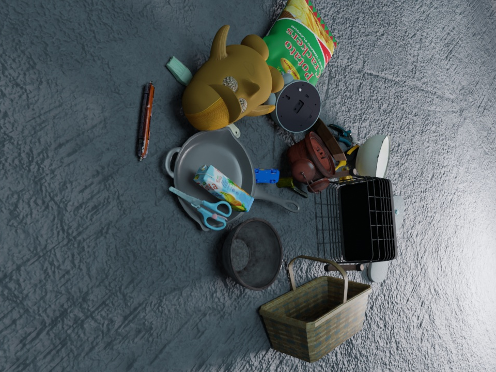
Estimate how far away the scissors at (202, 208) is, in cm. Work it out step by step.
Opposite edges: (169, 191), (231, 207)
Real span across the view ≈ 12.1 cm
Span in the image = sqrt((231 - 169)^2 + (207 - 191)^2) = 64 px
Focal length ≈ 470 px
Depth = focal length * real span / span in the image = 470 * 12.1 / 64 = 88.9 cm
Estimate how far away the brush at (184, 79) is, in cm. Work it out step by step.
Opposite edges: (168, 60), (240, 133)
Real span across the view ≈ 21.2 cm
Span in the image = sqrt((240 - 168)^2 + (133 - 60)^2) = 103 px
Depth = focal length * real span / span in the image = 470 * 21.2 / 103 = 96.7 cm
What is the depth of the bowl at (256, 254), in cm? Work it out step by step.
Opposite edges: (253, 217), (253, 290)
Real span across the view ≈ 14.8 cm
Span in the image = 290 - 217 = 73 px
Depth = focal length * real span / span in the image = 470 * 14.8 / 73 = 95.3 cm
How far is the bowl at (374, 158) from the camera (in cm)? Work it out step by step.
Opposite edges: (375, 135), (375, 177)
Real span across the view ≈ 11.9 cm
Span in the image = 177 - 135 = 42 px
Depth = focal length * real span / span in the image = 470 * 11.9 / 42 = 133.2 cm
